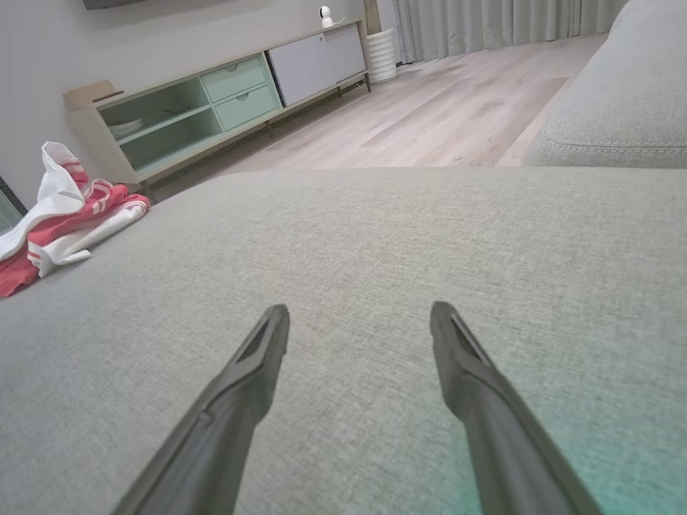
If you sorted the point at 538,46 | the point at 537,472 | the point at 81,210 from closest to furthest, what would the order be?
the point at 537,472 → the point at 81,210 → the point at 538,46

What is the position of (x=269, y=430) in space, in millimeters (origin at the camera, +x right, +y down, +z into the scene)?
(-26, 61, 121)

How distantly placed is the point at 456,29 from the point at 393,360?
3890 mm

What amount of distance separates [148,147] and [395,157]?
4.284ft

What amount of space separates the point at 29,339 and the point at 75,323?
42 millimetres

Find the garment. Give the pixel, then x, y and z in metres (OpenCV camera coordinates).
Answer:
(61,222), at (-0.288, -0.036, 0.366)

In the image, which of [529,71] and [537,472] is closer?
[537,472]

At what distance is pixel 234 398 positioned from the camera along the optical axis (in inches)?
2.96

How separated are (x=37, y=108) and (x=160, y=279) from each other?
206.7 cm

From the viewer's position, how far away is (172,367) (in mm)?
167

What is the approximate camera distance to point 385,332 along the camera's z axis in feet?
0.47

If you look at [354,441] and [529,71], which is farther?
[529,71]

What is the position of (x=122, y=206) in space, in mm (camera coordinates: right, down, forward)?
(-264, -61, 432)

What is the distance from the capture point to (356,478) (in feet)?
0.32

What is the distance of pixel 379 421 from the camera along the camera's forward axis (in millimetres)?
110

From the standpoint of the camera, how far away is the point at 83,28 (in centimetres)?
177.0

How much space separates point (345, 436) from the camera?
0.360 feet

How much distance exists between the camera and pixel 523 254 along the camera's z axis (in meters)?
0.16
